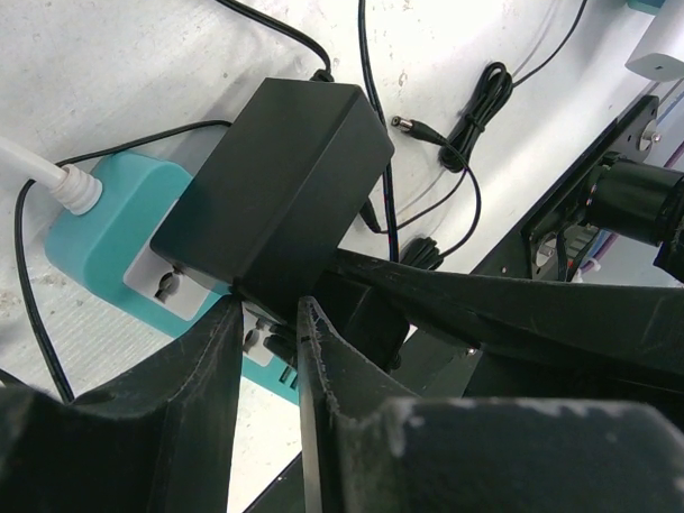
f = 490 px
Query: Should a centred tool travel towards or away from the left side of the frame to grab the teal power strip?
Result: towards
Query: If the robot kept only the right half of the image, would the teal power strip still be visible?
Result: no
